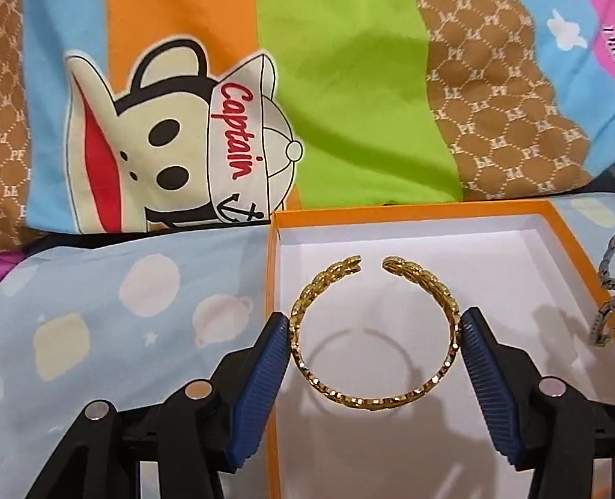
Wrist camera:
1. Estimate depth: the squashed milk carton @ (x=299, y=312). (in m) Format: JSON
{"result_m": null}
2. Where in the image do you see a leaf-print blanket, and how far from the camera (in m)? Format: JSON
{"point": null, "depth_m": null}
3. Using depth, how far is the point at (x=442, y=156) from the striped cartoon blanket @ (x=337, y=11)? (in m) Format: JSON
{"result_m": 0.157}
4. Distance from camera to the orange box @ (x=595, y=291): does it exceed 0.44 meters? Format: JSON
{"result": false}
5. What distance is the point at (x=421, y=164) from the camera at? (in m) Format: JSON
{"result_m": 0.300}
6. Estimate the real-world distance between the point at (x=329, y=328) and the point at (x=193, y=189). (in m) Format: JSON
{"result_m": 0.153}
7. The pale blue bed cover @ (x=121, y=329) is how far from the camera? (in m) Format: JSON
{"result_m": 0.215}
